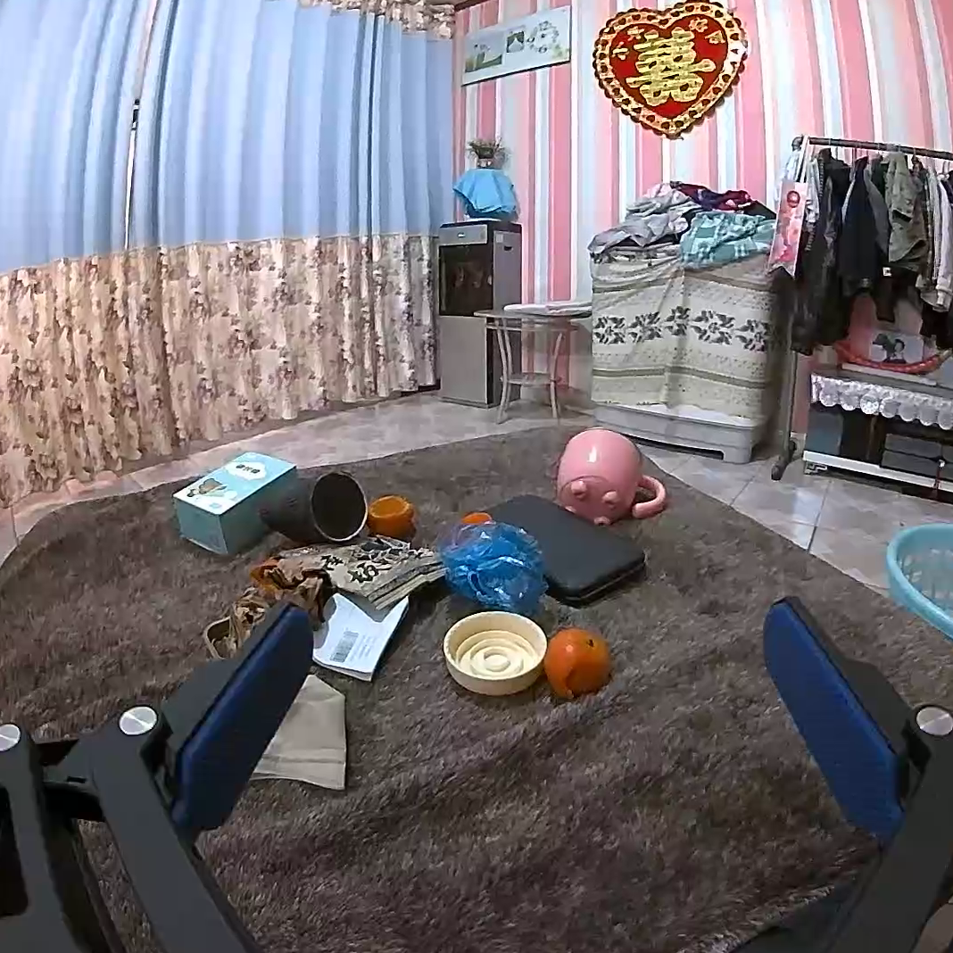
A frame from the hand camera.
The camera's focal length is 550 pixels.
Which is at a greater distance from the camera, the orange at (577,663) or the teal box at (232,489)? The teal box
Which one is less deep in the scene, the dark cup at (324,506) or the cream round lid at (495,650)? The cream round lid
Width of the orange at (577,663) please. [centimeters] Around 3.7 centimeters
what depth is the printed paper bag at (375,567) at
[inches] Around 14.5 inches
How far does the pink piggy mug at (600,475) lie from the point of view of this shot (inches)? Around 19.0 inches
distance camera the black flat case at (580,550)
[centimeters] Around 42.5 centimeters
